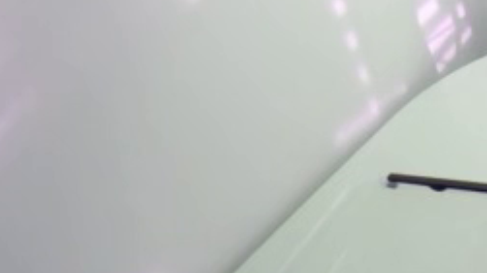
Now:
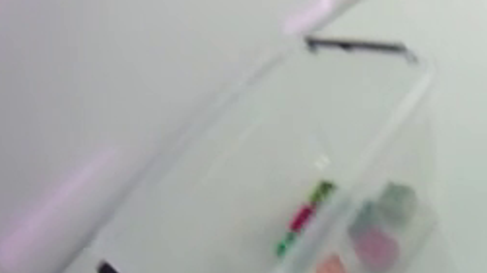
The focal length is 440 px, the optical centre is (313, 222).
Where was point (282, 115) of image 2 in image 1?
[362, 255]
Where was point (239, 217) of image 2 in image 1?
out of view
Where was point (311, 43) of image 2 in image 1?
[393, 180]
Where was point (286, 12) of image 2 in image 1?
[337, 121]
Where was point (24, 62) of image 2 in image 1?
[64, 181]
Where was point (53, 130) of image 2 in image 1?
[98, 255]
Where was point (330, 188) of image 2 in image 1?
out of view
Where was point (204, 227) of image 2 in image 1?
out of view
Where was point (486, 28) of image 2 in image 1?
out of view
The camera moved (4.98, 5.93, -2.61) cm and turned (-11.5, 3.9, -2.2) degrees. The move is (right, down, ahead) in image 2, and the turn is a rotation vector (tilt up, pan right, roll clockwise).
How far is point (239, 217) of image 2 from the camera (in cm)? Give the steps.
Match in image 1: out of view, so can't triangulate
Depth ~ 44.0 cm
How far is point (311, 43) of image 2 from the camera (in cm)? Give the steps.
Match in image 1: (393, 180)
Lens distortion: too large to triangulate
Depth ~ 39.1 cm
